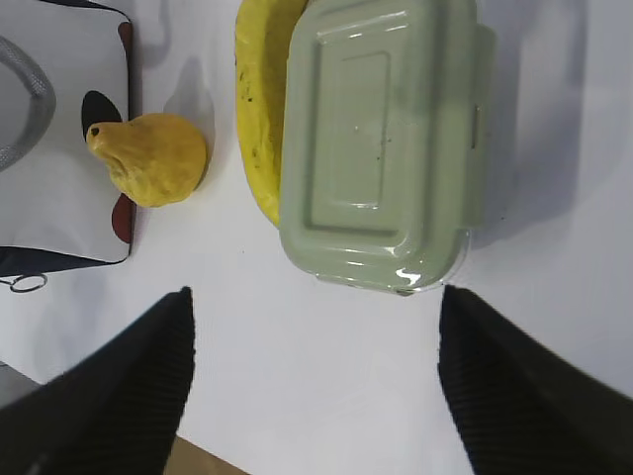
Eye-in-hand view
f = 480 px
1. With a gradient filter shading the upper part of the frame, which of the pear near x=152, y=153 or the grey webbing handle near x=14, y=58 receives heavier shading?
the grey webbing handle
2. If the gripper slid straight sideways into the pear, which side of the pear, as the camera sees it, would take the hit, left or right?
right
3. Were the banana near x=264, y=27 swapped with the pear, would the banana move toward the left side of the frame?
yes
4. Is the grey webbing handle lost if only the left half of the frame is kept?
no
5. If the grey webbing handle were in the middle of the frame, which direction, left or right, would the camera turn to put the banana there instead?
right
6. If the picture were flipped upside down, would the banana be above the pear?
no
